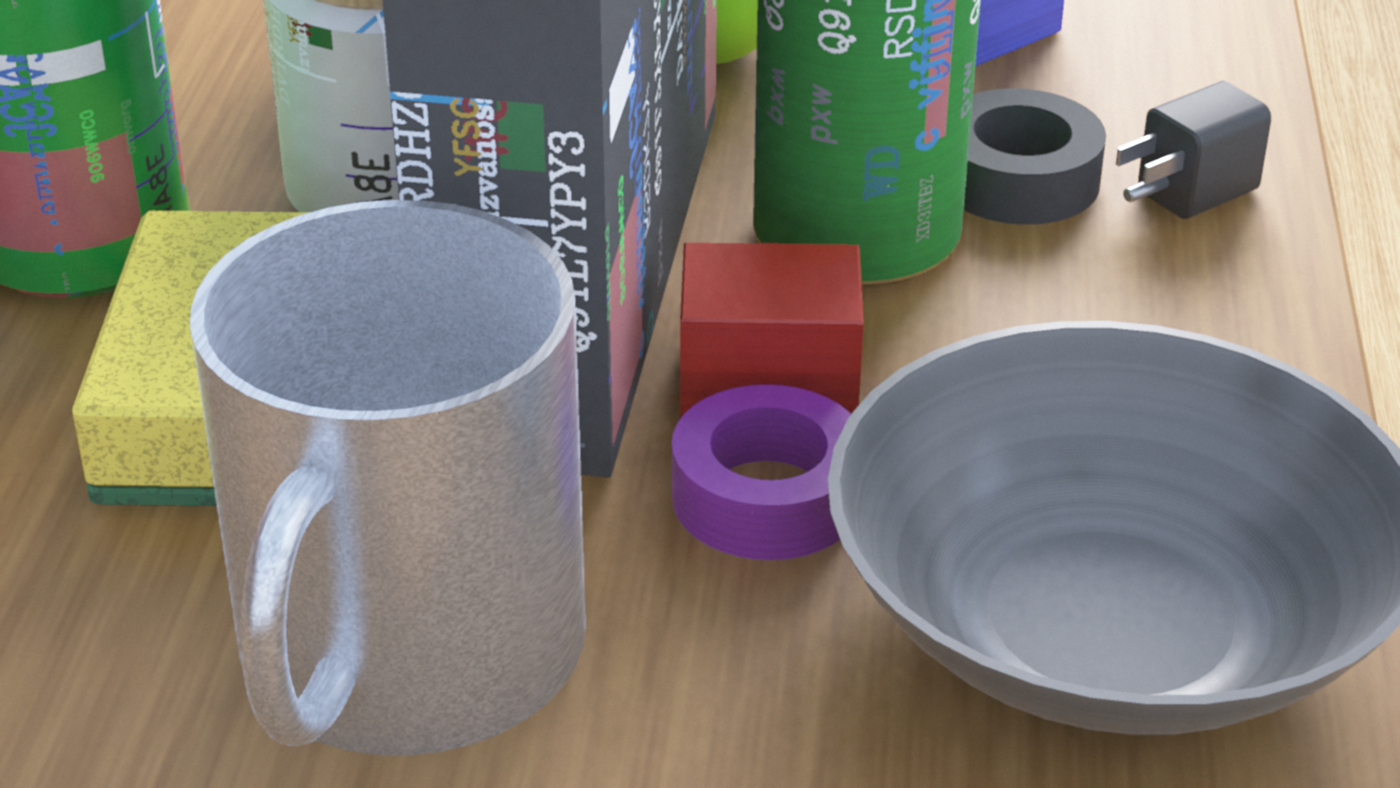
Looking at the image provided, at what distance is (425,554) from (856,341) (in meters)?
0.171

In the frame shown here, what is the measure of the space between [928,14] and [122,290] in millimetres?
242

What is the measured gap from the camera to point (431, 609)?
1.861 ft

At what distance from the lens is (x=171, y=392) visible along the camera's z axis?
0.655 meters

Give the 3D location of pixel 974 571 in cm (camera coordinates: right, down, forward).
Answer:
(7.2, 4.7, 64.2)

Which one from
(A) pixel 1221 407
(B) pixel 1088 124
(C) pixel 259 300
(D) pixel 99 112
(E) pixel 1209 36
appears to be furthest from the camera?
(E) pixel 1209 36

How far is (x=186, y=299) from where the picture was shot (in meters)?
0.690

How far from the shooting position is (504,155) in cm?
62.0

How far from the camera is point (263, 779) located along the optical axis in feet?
1.927

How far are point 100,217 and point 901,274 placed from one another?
0.794 feet

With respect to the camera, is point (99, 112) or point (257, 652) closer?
point (257, 652)

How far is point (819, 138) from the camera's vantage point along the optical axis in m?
0.722

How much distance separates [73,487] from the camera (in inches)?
26.59

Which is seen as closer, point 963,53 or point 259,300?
point 259,300

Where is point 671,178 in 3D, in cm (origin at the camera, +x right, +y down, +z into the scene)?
(-0.9, -6.5, 74.2)

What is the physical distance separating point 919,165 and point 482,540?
8.92 inches

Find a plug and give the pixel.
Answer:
[1200,150]

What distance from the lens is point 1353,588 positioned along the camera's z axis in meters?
0.612
